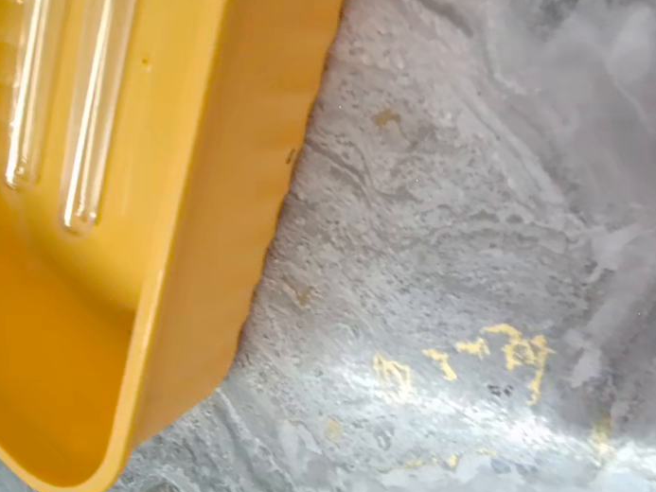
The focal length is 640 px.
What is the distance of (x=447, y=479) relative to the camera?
7.82 inches

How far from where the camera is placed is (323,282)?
21.2 cm

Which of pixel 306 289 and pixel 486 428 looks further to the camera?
pixel 306 289

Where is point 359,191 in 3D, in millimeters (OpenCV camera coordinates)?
(10, -15, 199)

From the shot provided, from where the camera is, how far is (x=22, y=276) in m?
0.285

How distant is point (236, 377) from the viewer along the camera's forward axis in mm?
244

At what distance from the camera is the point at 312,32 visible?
6.87 inches

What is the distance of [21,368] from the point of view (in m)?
0.251

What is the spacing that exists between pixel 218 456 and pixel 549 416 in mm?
142

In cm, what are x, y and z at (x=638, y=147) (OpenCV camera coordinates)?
(7.4, -2.1, 15.3)

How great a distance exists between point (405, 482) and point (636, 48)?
0.137 metres

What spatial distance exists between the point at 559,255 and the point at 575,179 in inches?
0.74

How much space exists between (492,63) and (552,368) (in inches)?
3.06

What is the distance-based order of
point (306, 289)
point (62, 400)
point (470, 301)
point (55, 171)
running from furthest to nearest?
point (55, 171)
point (62, 400)
point (306, 289)
point (470, 301)

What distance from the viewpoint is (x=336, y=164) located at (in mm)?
202

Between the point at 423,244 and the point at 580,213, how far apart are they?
4.5cm

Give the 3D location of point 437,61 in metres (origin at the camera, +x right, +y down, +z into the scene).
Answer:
(0.030, -0.045, 0.178)

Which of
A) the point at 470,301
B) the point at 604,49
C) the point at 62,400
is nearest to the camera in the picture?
the point at 604,49

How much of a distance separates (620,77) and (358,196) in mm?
78

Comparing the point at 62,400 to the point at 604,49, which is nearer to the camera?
the point at 604,49

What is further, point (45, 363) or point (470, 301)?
point (45, 363)

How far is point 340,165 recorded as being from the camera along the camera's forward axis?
20.1cm

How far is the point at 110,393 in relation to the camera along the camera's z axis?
0.251 m
